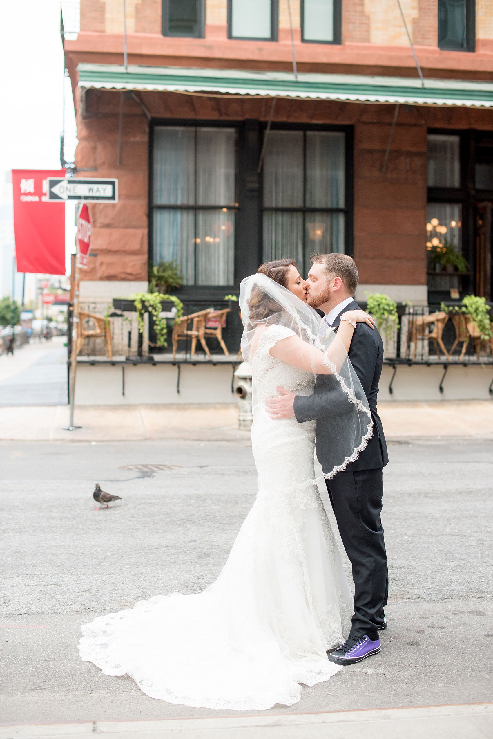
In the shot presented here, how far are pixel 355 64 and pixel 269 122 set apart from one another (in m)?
2.59

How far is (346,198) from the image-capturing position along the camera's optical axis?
627 inches

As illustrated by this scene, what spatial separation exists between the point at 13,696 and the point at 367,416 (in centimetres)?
208

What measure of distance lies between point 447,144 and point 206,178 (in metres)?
5.52

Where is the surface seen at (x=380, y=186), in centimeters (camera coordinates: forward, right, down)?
(1552, 282, -384)

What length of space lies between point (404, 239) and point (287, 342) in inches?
495

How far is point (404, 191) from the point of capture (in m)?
15.6

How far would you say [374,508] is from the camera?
3.72 m

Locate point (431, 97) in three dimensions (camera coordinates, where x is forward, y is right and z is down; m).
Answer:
(13.34, 3.35, -4.91)

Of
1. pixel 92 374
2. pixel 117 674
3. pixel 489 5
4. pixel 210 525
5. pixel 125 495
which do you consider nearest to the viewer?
pixel 117 674

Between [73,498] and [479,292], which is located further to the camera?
[479,292]

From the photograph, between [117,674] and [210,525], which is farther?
[210,525]

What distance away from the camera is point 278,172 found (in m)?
15.9

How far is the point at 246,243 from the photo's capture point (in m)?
15.6

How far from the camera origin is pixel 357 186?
15.5m

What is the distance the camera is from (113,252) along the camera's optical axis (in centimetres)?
1467

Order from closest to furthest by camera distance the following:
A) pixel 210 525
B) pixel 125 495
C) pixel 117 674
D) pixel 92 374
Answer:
pixel 117 674 < pixel 210 525 < pixel 125 495 < pixel 92 374

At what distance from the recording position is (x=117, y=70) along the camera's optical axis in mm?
13008

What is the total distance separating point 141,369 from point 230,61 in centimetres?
649

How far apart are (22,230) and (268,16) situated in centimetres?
673

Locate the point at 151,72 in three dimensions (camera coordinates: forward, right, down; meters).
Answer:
(13.01, -1.67, -5.22)

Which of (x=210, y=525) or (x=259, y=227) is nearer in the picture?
(x=210, y=525)

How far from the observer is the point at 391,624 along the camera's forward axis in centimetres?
414
